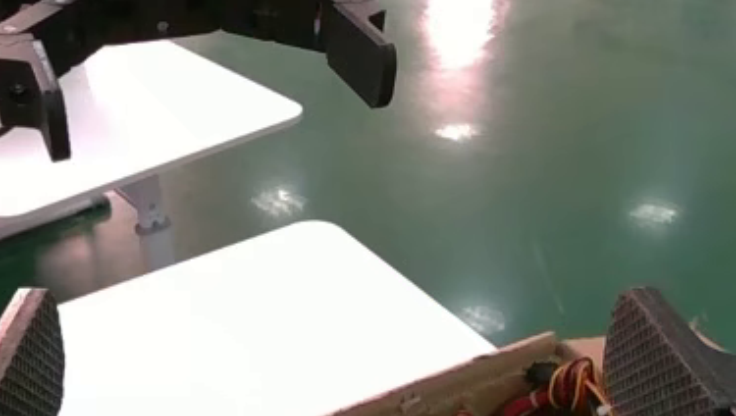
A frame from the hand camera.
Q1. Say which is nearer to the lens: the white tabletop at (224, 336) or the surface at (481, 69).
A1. white tabletop at (224, 336)

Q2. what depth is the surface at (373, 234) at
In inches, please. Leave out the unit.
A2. 92.4

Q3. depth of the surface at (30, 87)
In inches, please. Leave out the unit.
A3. 9.6

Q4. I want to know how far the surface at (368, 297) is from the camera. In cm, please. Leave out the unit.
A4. 102.0

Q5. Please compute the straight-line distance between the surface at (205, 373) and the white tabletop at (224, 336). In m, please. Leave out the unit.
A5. 0.068

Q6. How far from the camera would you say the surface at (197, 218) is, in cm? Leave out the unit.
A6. 241.3

